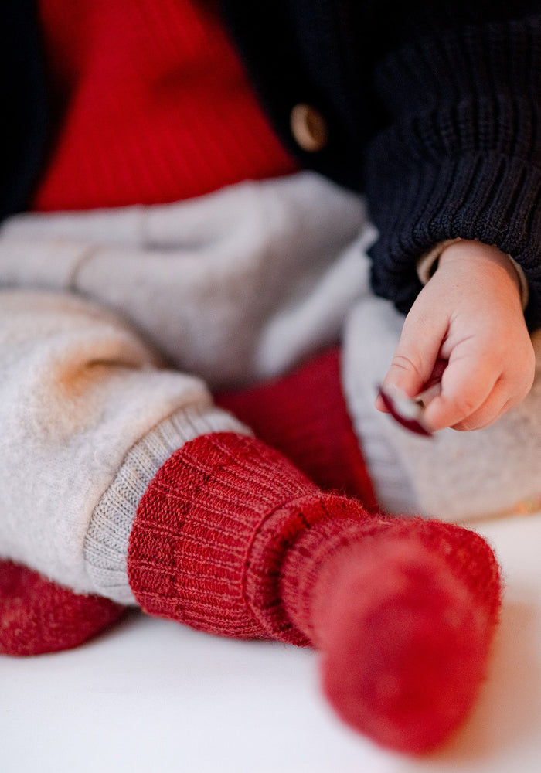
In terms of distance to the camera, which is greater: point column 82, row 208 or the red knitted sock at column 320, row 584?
point column 82, row 208
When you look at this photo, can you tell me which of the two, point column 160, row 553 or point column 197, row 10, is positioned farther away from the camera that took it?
point column 197, row 10
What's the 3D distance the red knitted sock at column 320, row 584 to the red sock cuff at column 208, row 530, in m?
0.061
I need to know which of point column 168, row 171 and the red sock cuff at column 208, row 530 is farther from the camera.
point column 168, row 171
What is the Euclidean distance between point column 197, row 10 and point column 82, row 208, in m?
0.122
